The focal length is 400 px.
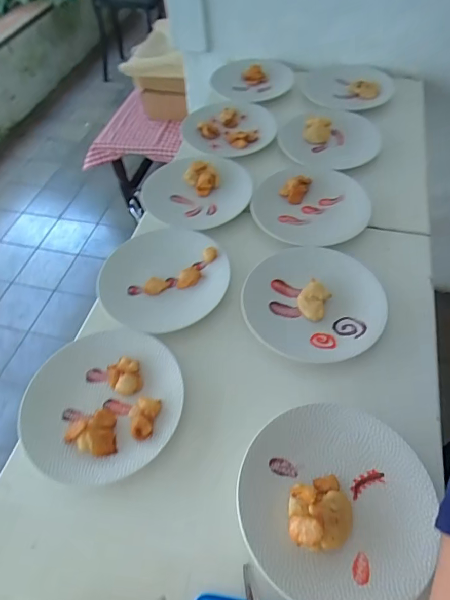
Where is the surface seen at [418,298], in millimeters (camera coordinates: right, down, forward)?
(281, -2, 574)

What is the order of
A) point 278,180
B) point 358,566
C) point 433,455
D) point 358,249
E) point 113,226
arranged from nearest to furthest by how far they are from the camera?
1. point 358,566
2. point 433,455
3. point 358,249
4. point 278,180
5. point 113,226

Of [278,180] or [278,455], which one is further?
[278,180]

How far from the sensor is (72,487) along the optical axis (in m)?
0.445

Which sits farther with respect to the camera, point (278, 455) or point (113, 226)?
point (113, 226)

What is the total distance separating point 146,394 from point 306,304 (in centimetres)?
25.1

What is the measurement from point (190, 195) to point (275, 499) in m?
0.528

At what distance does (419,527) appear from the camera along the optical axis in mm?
399

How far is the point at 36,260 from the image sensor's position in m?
1.682

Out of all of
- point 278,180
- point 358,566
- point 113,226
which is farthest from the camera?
point 113,226

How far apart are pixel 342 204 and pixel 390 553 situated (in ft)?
1.712

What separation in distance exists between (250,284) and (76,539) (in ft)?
1.263

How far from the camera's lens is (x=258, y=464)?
44.5 cm

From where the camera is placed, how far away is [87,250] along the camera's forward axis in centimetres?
170.1

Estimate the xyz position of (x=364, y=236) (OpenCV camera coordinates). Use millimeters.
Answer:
(229, -104, 653)

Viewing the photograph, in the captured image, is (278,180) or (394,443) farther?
(278,180)

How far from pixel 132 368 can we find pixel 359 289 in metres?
0.343

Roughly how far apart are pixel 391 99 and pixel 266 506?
84.6 centimetres

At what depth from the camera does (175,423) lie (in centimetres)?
47.9

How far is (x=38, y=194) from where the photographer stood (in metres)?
1.968

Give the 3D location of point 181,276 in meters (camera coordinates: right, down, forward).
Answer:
(-0.067, -0.036, 0.613)

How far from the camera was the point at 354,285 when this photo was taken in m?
0.590

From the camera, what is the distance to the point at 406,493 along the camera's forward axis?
42.1 centimetres
